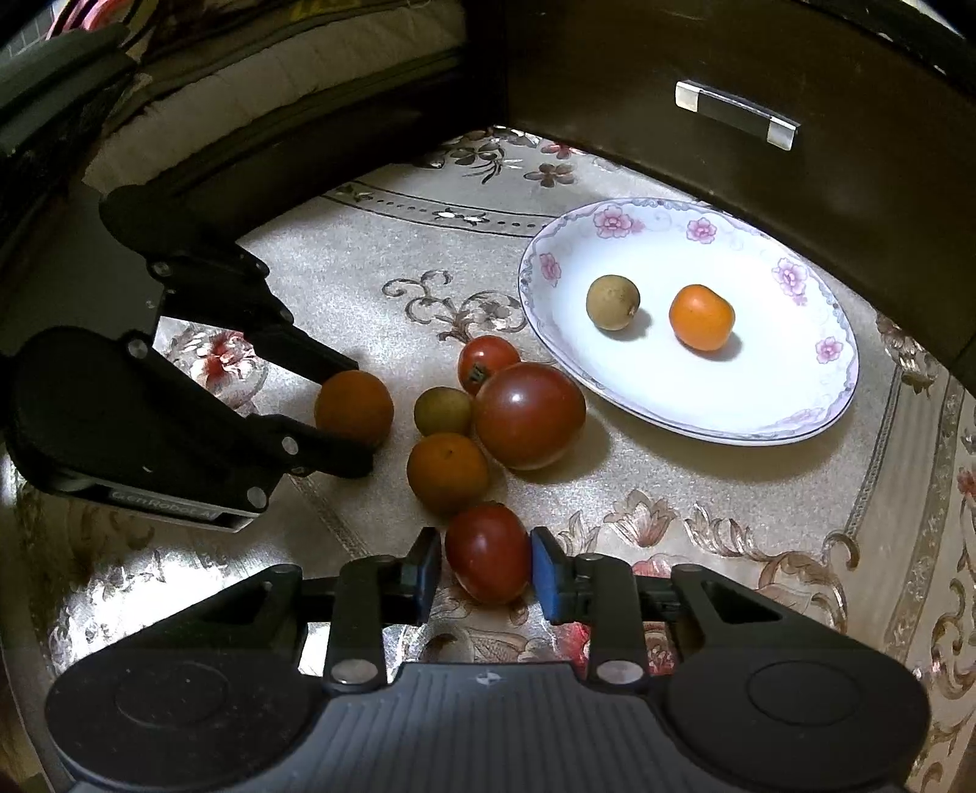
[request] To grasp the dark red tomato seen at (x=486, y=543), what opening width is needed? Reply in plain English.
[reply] Close to 26 mm.
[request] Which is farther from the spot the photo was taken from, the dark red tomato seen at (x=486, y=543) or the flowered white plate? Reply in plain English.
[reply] The flowered white plate is deeper.
